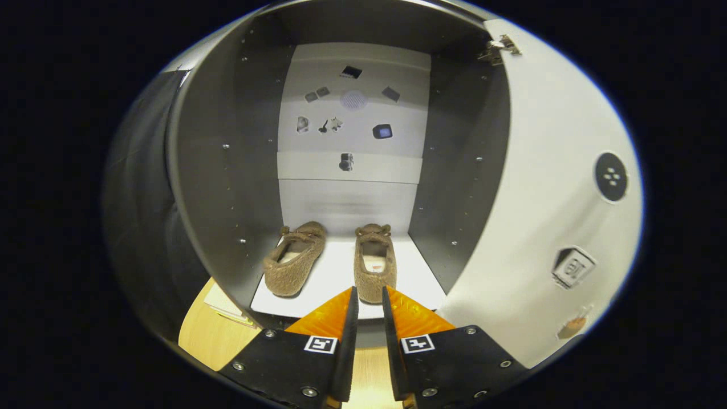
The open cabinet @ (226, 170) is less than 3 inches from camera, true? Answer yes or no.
No.

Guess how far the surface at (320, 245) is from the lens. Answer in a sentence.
The depth is 13.8 inches.

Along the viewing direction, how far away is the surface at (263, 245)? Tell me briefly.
Somewhere near 12.5 inches.

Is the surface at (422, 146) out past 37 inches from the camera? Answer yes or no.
No.

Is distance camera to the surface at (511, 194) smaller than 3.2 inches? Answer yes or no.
No.

